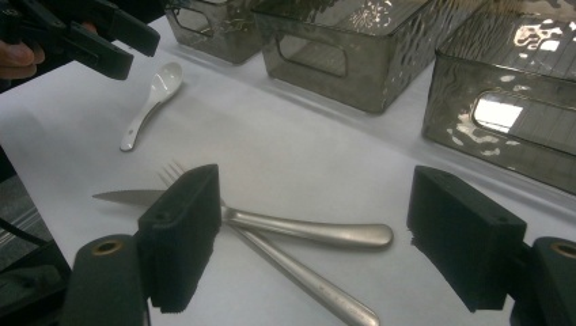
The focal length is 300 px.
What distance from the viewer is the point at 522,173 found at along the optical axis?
0.667 ft

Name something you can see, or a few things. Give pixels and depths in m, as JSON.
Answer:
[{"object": "spoon", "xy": [148, 102], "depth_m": 0.347}, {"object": "knife handle", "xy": [306, 231], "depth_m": 0.200}]

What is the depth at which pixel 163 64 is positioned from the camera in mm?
410

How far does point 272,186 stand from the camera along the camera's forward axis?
23.9 centimetres

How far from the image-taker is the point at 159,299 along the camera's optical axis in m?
0.07

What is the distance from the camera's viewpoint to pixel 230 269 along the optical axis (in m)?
0.20

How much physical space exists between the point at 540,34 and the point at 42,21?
45.3cm

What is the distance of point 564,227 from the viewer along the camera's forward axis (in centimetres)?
18.1

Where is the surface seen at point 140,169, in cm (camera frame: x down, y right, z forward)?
(0.6, -13.9, 27.8)

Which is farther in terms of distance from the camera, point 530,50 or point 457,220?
point 530,50

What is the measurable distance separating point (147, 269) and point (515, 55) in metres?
0.38

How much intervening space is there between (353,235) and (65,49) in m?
0.24

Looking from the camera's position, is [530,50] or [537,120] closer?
[537,120]

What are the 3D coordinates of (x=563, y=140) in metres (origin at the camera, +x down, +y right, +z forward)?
(-0.013, 0.163, 0.174)

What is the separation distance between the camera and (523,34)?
0.32 meters

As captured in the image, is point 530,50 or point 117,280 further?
point 530,50

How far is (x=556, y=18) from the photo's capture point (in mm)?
331

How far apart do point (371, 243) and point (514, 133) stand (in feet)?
0.38
